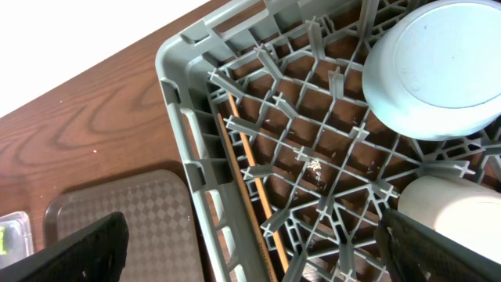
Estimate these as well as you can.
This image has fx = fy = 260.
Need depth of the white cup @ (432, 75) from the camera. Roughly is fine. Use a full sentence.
The white cup @ (432, 75) sits 19 cm from the camera.
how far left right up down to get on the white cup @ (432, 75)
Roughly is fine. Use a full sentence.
Getting the TCP in line with the white cup @ (432, 75) takes 14 cm right and 4 cm up.
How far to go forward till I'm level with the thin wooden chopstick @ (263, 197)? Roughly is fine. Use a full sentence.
The thin wooden chopstick @ (263, 197) lies ahead of the gripper tips, along the gripper axis, by 17 cm.
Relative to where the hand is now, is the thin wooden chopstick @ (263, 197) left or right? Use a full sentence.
To reach the thin wooden chopstick @ (263, 197), the hand has to go right.
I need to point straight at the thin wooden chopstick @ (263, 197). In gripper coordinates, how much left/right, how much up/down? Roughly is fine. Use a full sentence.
The sideways and vertical offset from the gripper's axis to the thin wooden chopstick @ (263, 197) is 2 cm right and 11 cm down.
